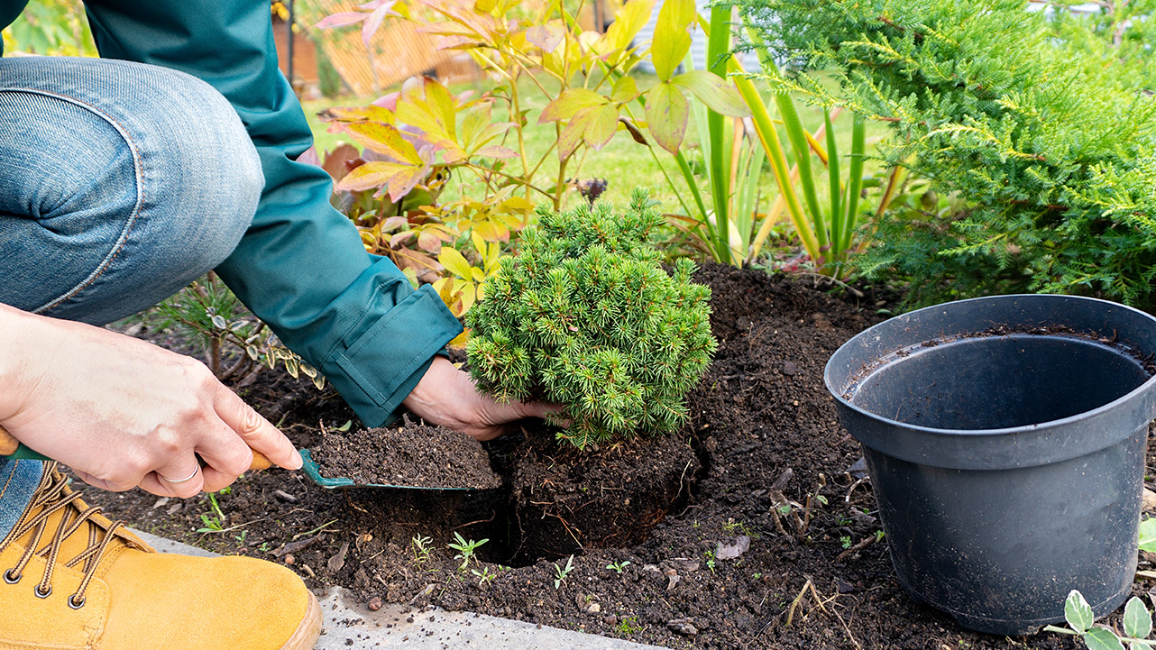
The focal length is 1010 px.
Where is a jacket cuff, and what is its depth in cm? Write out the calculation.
Position in the image: (391, 356)
Endpoints: (346, 402), (442, 300)
Span in pixels = sqrt((442 - 346)^2 + (402 - 300)^2) = 140 px
Real span ≈ 10.6 cm
Depth = focal length * real span / span in pixels = 1010 * 10.6 / 140 = 76.5 cm
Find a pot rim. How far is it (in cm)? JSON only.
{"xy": [973, 434], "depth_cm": 48.9}
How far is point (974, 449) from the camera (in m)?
0.49
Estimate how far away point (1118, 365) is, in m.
0.57
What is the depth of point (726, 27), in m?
0.86
